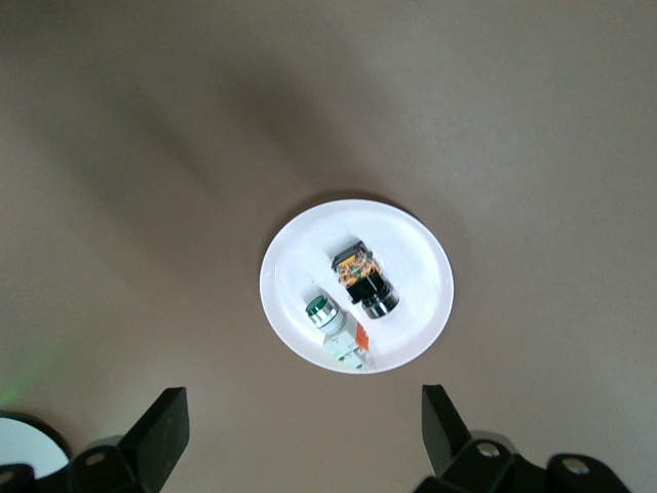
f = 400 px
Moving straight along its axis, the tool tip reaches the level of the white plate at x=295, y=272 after 9.1 inches.
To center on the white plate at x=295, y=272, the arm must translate left.
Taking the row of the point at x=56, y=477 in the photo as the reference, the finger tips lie above it.
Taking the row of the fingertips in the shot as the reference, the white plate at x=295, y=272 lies above it.
